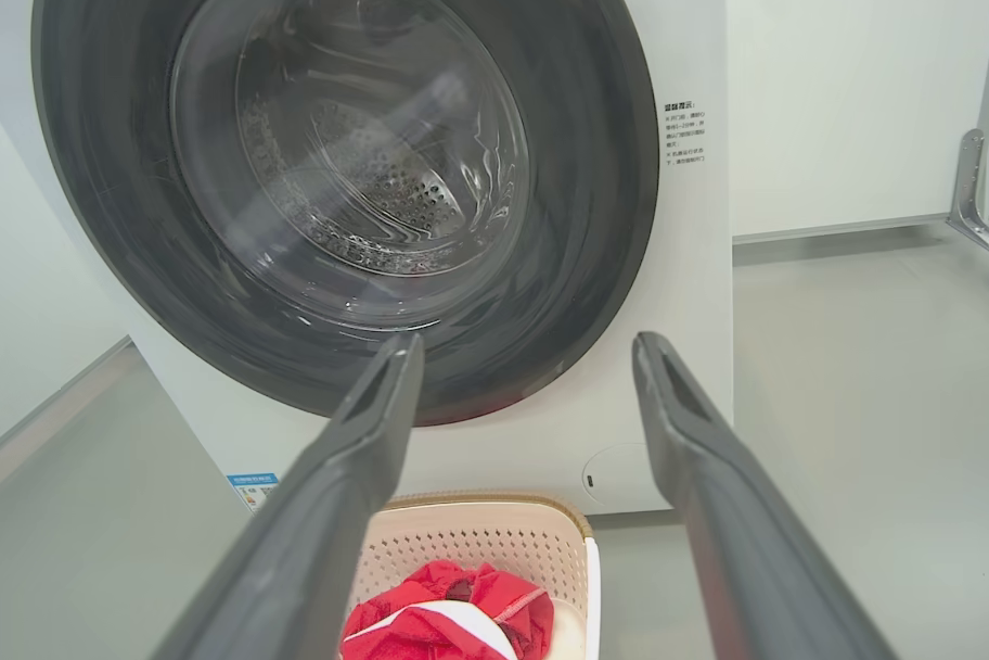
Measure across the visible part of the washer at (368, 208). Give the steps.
True size ≈ 62.1 cm
Edge pixels: (53, 208), (727, 208)
Size in the image = 727 - 53 = 674 px
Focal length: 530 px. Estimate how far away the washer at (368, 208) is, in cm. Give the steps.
Distance from the camera = focal length × true size / size in the image = 530 × 62.1 / 674 = 48.8 cm
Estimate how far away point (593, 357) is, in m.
0.532
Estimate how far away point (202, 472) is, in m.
0.962
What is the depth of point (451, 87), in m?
0.435
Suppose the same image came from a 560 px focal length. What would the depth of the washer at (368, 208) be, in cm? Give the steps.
Distance from the camera = focal length × true size / size in the image = 560 × 62.1 / 674 = 51.6 cm
